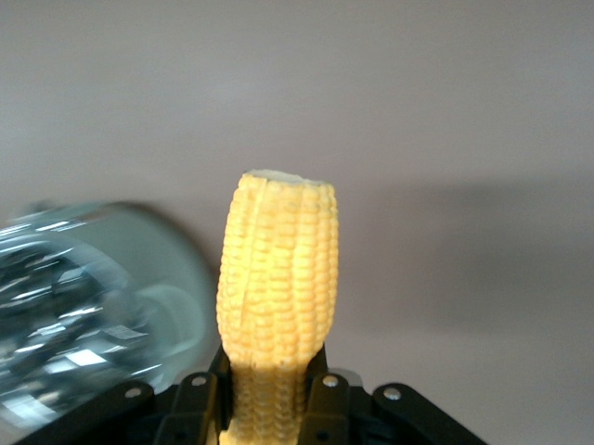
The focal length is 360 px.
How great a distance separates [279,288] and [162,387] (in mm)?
328

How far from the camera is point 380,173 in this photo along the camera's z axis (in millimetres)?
404

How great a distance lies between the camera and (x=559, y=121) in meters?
0.362

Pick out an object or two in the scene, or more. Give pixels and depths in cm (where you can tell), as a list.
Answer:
- blurred steel vessel (75, 297)
- corn (277, 278): 11.8 cm

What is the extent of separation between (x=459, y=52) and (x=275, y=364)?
372 mm

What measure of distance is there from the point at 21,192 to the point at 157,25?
28.6 centimetres

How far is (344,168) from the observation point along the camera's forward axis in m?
0.408

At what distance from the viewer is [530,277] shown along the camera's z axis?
405 millimetres

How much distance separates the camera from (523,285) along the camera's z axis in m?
0.408

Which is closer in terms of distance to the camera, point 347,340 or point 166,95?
point 166,95

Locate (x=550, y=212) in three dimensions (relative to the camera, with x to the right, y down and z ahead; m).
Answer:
(0.271, -0.012, 0.384)

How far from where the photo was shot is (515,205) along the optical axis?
38.8 centimetres

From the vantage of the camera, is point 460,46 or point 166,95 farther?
point 166,95

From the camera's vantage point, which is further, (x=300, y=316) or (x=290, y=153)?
(x=290, y=153)

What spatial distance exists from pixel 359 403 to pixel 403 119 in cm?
33.6

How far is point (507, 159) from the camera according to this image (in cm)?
37.8

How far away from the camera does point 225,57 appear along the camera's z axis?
0.400 m

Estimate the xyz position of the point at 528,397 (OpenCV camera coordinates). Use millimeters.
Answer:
(282, 213, 437)
